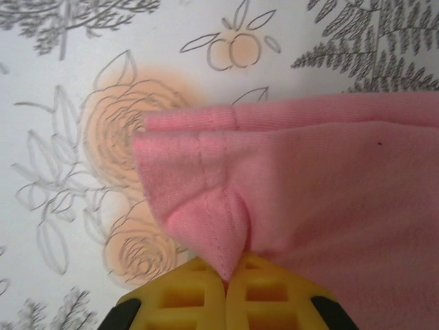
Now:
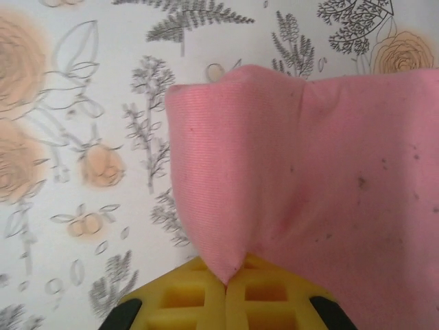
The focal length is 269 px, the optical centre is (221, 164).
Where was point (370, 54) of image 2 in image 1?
out of view
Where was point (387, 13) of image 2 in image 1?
out of view
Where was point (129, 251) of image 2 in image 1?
out of view
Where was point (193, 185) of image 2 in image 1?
moved
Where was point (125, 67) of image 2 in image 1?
hidden
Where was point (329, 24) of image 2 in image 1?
out of view
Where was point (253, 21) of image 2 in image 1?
out of view
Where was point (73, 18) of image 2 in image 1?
[243, 83]
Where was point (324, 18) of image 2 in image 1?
out of view
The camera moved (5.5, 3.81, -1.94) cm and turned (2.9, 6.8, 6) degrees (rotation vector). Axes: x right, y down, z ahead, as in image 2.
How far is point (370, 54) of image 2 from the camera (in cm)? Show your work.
Same point in image 1: out of view, so can't triangulate
Estimated depth ≈ 13.8 cm
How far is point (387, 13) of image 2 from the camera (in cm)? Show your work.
Same point in image 1: out of view, so can't triangulate
Estimated depth ≈ 13.7 cm
